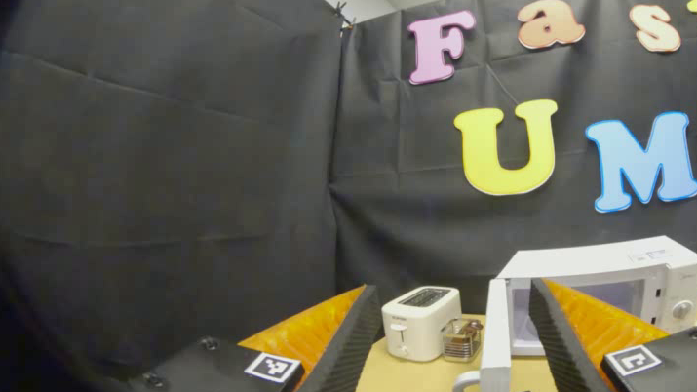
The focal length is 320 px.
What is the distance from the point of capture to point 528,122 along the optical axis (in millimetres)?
858

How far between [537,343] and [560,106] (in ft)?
2.711

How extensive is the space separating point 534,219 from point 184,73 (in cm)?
119.4

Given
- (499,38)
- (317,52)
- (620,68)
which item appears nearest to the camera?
(620,68)

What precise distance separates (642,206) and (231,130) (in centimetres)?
131.5

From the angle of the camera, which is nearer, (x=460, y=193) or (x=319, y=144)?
(x=460, y=193)

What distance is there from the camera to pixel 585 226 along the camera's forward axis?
0.747 m

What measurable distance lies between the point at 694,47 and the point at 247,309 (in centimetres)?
186.4

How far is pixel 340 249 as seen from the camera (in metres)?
1.217

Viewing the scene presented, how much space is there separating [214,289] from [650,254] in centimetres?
111.3

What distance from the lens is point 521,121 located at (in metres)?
0.879

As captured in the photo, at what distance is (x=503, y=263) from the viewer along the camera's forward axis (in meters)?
0.891

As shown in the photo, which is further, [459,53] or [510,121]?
[459,53]

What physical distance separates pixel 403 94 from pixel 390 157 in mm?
304

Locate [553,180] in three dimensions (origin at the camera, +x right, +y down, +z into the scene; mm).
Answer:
(621, -34, 808)

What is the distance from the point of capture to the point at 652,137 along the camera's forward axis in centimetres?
60.0

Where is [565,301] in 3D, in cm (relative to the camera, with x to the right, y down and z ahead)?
(8.8, 5.8, 10.5)

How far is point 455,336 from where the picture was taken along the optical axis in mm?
652

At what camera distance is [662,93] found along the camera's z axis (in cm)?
56.8

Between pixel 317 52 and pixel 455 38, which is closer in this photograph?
pixel 455 38

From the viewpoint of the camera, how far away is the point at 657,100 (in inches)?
22.96

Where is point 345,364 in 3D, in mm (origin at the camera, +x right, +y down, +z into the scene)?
(-7, 70, 100)

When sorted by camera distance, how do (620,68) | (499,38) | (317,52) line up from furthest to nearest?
(317,52), (499,38), (620,68)
